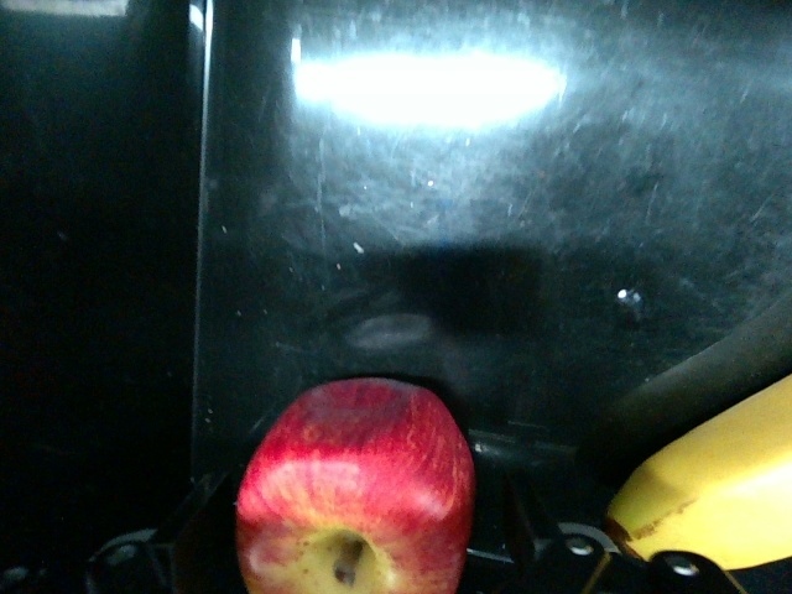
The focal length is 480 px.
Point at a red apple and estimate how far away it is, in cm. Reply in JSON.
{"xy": [357, 489], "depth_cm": 11.7}
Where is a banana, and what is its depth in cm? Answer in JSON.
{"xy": [718, 484], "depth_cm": 14.0}
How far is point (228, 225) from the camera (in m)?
0.168
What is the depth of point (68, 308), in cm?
14.4
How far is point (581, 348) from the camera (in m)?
0.163
